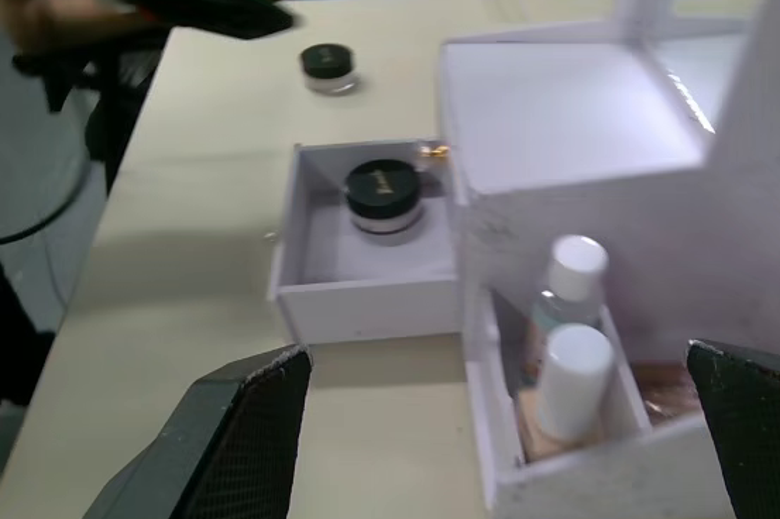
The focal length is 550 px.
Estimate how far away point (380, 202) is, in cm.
36.7
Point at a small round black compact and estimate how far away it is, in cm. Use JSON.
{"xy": [384, 186], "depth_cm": 37.6}
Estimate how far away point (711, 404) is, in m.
0.10
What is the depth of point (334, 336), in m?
0.33
